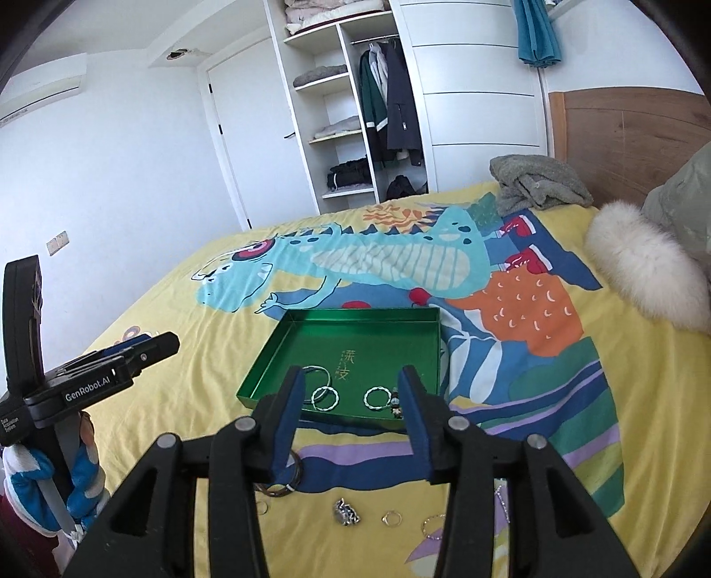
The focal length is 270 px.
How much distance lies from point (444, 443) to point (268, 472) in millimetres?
53

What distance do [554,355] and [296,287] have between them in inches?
22.96

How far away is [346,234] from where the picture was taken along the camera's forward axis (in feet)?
2.98

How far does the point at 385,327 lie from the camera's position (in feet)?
1.62

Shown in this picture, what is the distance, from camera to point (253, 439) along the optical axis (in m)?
0.07

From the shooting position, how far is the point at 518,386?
30.9cm

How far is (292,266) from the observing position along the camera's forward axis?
0.79 m

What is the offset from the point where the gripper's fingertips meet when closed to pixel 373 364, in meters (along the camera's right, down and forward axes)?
(0.034, 0.068, 0.301)

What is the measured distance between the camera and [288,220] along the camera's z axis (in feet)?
7.97

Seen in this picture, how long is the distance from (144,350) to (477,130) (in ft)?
5.20

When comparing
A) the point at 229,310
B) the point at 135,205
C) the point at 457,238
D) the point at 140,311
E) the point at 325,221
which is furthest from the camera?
the point at 135,205

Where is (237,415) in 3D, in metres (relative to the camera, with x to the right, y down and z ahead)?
(-0.186, 0.189, 0.389)

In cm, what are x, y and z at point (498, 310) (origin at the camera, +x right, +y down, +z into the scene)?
(26.3, 1.9, 43.8)

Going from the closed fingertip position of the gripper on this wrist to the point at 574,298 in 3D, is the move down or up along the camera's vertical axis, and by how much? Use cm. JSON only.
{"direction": "up", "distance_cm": 3.9}

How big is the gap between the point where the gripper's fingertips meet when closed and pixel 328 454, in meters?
0.25

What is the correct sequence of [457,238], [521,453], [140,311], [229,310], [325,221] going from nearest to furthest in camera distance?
[521,453]
[229,310]
[457,238]
[140,311]
[325,221]

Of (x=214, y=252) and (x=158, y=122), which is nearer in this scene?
(x=214, y=252)

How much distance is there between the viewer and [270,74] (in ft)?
5.29

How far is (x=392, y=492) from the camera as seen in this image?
0.26 meters

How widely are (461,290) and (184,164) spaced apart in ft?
7.84

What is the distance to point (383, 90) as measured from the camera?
1.23m

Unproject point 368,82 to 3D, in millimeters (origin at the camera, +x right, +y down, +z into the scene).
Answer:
(95, -1261, 1216)

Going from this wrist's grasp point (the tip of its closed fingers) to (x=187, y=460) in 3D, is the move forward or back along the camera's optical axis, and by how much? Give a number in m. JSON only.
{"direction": "back", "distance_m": 0.067}

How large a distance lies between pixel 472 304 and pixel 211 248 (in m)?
1.28

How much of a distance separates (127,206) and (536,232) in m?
2.25

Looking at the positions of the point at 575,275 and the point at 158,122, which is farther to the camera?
the point at 158,122

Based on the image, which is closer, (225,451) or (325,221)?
(225,451)
